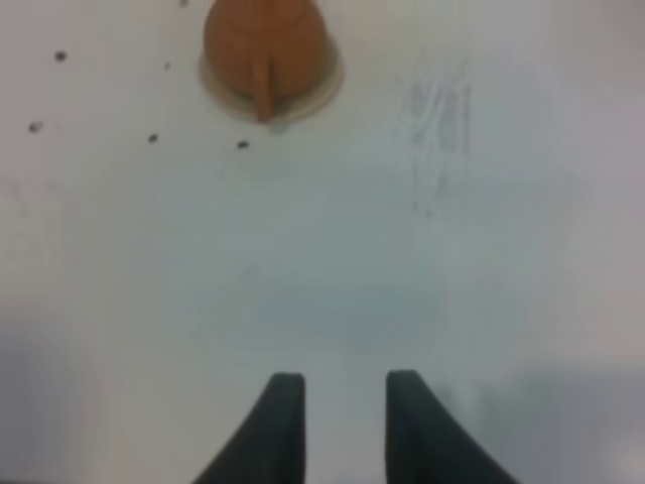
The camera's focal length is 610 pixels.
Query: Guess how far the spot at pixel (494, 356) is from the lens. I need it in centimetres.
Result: 36.5 cm
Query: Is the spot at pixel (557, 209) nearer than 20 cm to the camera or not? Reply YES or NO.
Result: NO
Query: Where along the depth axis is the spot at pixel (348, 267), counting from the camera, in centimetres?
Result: 39.1 cm
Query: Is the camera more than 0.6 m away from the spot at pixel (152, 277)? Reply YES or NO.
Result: NO
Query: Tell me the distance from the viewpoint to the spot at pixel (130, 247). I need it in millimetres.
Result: 395 mm
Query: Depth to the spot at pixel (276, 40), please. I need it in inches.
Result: 16.3 in
